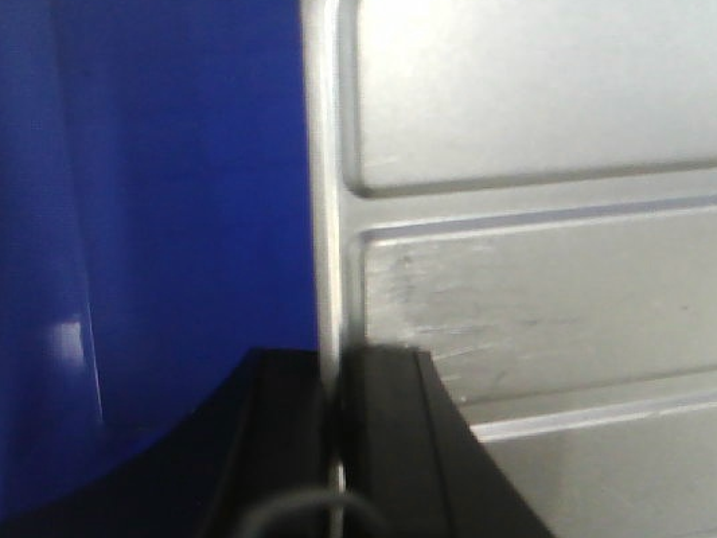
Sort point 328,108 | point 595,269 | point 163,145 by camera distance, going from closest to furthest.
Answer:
point 328,108 < point 595,269 < point 163,145

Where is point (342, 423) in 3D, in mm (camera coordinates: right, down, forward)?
(-2, 23, 101)

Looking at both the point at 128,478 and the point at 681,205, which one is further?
the point at 681,205

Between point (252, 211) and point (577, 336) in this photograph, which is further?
point (252, 211)

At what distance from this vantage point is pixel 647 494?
14.7cm

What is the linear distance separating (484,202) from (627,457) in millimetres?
66

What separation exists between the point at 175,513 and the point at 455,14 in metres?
0.09

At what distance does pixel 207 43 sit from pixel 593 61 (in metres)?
0.21

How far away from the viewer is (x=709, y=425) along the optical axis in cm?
14.5

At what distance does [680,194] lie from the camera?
0.13m

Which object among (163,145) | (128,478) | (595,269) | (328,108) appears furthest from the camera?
(163,145)

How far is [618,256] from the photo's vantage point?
12.9 cm

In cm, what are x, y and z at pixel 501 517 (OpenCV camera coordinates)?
(1.5, 2.6, 7.2)

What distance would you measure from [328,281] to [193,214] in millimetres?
196

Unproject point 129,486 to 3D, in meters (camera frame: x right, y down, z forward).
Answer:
(-0.023, 0.022, 0.069)

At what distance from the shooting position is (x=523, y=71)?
114mm

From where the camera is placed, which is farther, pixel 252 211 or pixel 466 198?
pixel 252 211

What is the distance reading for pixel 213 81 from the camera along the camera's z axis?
0.956ft

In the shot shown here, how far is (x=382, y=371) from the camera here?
10.3 centimetres

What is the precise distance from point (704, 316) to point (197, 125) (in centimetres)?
22.0

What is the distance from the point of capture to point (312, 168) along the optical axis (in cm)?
10.6

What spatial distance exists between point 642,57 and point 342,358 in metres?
0.07

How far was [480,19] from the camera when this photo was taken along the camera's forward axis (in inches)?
4.33
